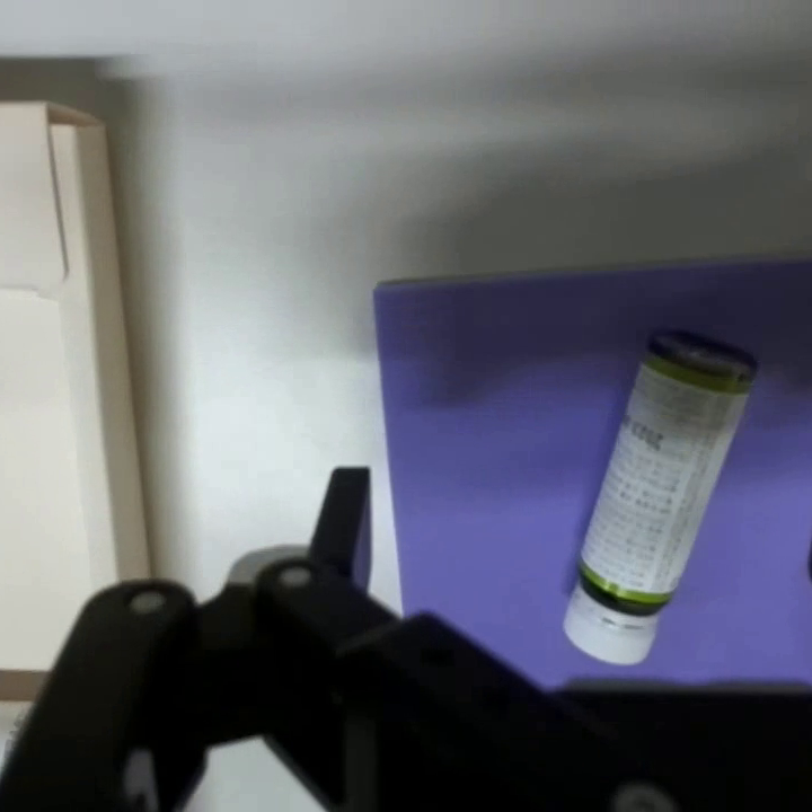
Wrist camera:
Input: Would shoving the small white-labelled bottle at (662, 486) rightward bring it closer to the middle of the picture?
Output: no
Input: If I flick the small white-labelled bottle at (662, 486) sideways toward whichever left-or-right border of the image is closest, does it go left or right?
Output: right
